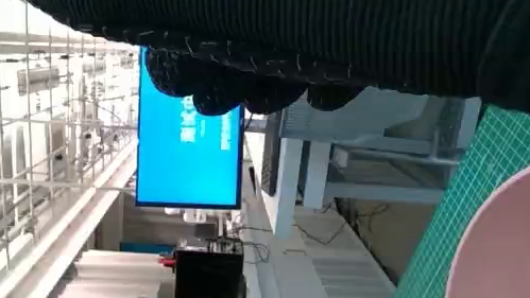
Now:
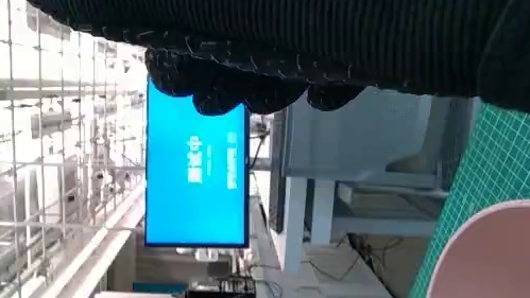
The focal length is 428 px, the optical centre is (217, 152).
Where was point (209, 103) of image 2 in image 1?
on the gripper
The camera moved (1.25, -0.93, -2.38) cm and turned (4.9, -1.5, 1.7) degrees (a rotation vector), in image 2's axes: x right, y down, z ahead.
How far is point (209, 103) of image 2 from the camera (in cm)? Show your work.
Same point in image 1: it moves with the camera, so can't triangulate
Depth ≈ 11.8 cm
